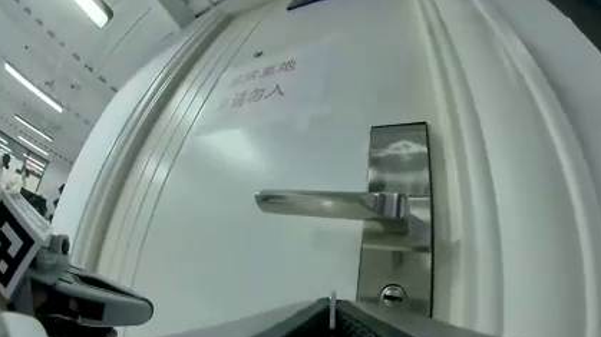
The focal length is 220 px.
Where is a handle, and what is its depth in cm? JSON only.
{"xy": [329, 204], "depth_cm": 17.7}
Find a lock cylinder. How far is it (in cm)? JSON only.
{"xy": [392, 296], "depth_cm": 18.6}
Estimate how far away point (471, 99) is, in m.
0.21
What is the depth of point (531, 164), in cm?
15.3
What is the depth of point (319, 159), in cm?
29.0
